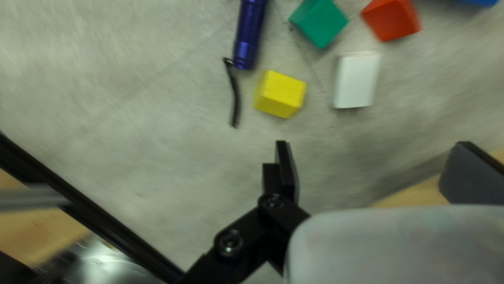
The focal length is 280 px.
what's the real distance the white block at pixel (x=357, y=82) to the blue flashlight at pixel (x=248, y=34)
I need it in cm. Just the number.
11.9
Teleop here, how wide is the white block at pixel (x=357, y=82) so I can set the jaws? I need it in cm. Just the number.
4.2
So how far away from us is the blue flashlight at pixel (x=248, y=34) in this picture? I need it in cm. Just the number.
25.1
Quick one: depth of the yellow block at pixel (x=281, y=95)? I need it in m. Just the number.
0.268
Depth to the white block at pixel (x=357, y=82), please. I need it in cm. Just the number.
28.3
